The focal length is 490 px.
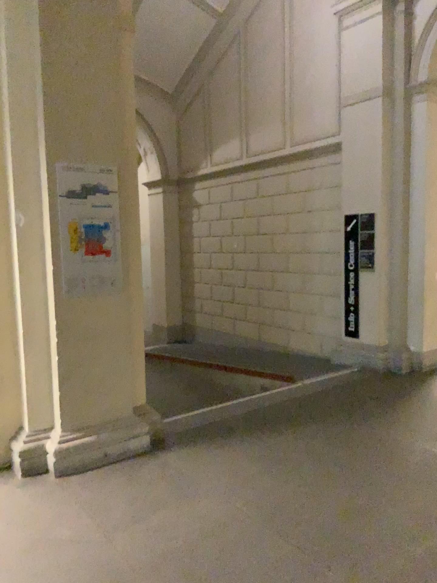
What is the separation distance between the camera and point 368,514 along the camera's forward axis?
2.74 m

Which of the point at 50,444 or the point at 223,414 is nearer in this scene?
the point at 50,444

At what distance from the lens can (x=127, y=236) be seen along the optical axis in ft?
11.6

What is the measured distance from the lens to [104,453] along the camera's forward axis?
3447 mm

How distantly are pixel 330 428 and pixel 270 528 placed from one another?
4.83 ft

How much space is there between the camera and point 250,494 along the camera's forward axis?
2984 millimetres

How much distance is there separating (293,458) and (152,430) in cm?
105

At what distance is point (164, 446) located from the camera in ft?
12.1

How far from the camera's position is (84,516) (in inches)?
109

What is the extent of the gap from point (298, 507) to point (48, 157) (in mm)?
2653

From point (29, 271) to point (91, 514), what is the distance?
62.7 inches

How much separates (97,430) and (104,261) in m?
1.19

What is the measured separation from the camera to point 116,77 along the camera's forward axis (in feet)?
11.2

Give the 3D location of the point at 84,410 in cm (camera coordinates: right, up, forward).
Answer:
(-95, -84, 345)

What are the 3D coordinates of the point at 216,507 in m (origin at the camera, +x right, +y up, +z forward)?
(-0.02, -1.26, 2.84)

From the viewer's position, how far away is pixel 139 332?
11.9ft

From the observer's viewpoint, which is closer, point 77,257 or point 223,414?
point 77,257

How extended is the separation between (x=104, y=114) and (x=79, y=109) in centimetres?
18

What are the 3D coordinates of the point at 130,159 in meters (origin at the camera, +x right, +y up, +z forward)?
(-0.65, 0.94, 3.53)

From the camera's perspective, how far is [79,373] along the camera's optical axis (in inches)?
134
